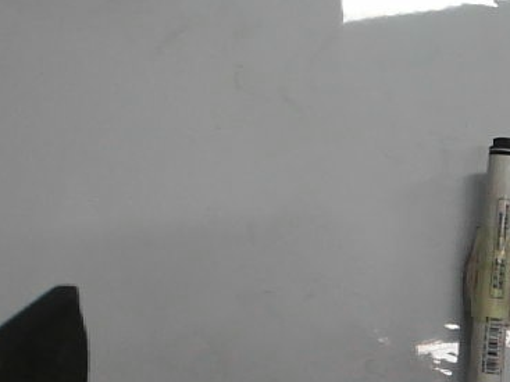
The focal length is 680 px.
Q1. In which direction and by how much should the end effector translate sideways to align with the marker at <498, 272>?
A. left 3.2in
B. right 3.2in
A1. B. right 3.2in

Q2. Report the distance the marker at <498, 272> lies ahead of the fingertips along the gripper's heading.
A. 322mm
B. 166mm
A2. B. 166mm

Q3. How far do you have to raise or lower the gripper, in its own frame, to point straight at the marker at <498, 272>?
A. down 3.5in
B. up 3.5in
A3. A. down 3.5in

